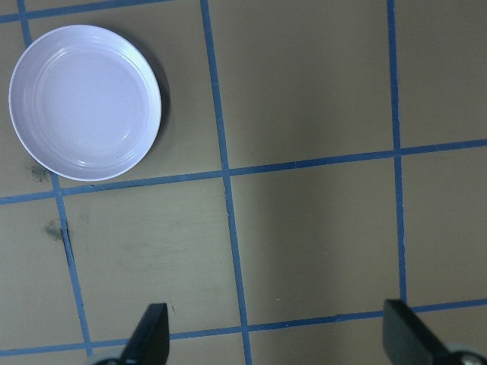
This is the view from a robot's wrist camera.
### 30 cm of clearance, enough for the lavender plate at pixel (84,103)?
Yes.

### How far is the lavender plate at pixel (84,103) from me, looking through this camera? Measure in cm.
Its depth is about 47.7 cm.

